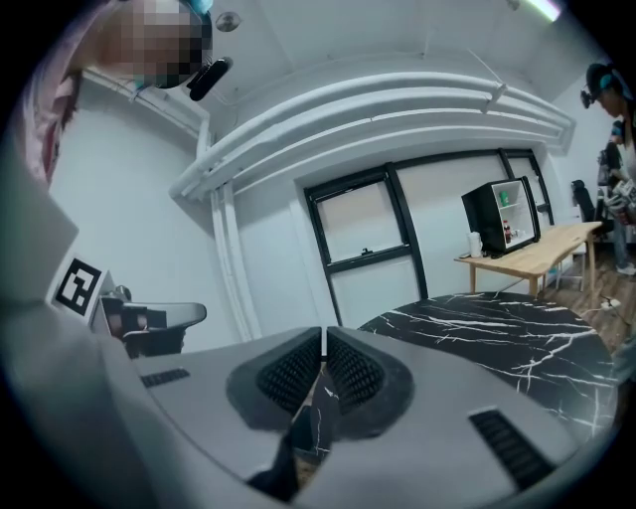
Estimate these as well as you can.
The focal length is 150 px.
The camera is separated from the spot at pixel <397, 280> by 1.418 m.
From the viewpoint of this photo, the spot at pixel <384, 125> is 1.064 m away.
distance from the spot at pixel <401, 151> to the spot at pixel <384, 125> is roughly 0.291 m
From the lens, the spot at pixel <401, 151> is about 1.160 m away.
